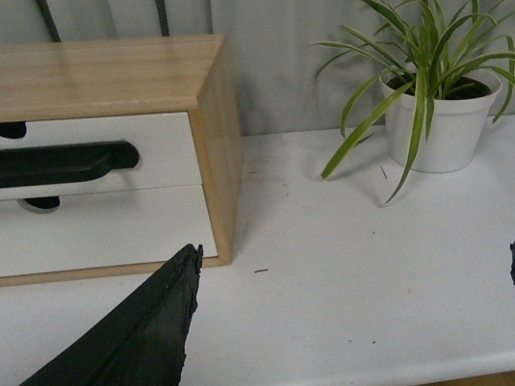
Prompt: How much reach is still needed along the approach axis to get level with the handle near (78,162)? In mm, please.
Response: About 210 mm.

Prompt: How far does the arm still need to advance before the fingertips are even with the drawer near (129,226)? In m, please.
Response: About 0.238 m.

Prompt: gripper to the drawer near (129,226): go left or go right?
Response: Left.

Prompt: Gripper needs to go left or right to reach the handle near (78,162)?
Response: Left.

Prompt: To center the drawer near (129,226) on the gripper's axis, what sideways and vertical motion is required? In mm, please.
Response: 198 mm left; 194 mm down.

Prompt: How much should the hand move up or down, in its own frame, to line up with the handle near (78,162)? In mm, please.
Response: 99 mm down.

